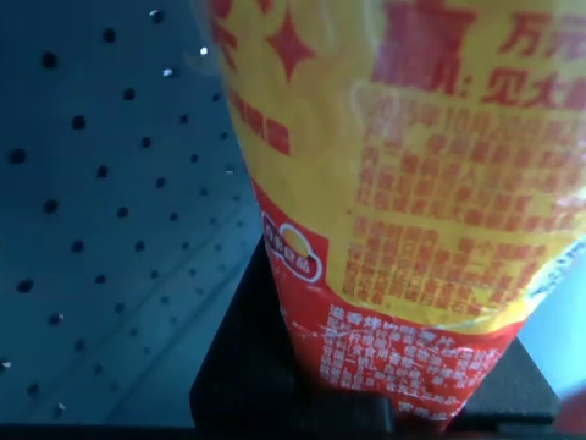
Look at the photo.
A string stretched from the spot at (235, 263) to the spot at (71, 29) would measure 19.1 cm.
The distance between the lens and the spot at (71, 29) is 14.5 cm.
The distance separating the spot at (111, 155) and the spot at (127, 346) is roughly 11.4 cm.
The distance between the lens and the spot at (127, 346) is 23.1 cm.
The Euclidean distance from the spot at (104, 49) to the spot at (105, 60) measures 0.4 cm.
